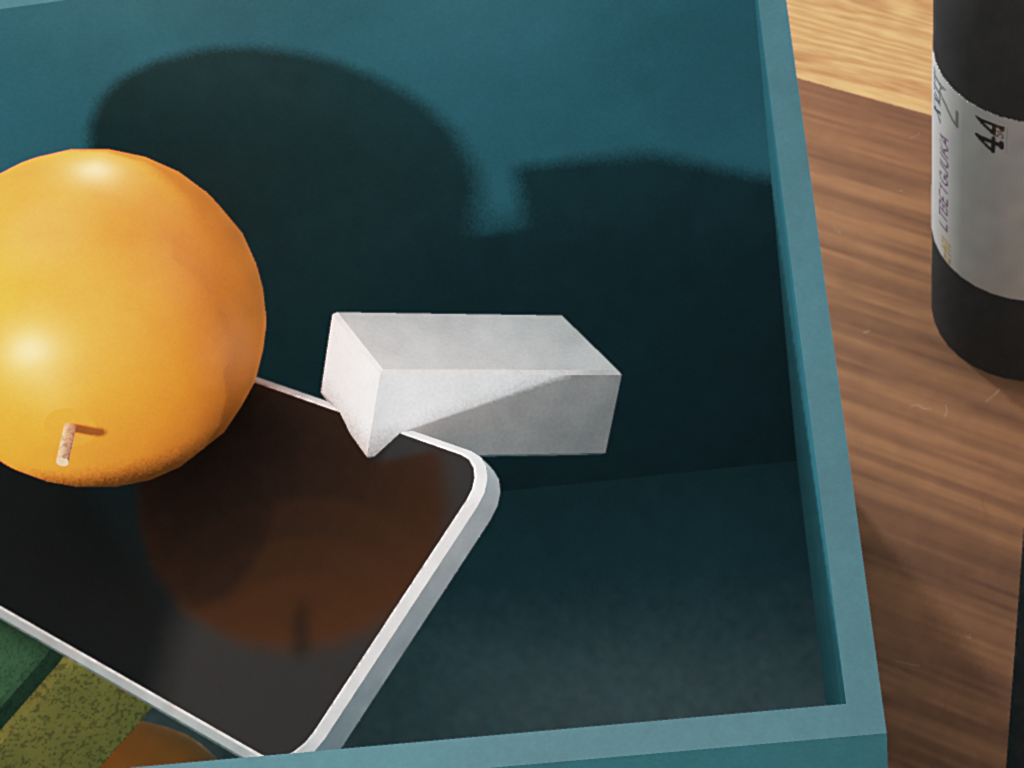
- the block at (470, 382) depth (from camera) (metres): 0.434
- 3D distance between the block at (470, 382) and the point at (762, 101) (metres): 0.110
- the point at (370, 488) camera range (metres): 0.428
- the point at (491, 267) depth value (metres): 0.539
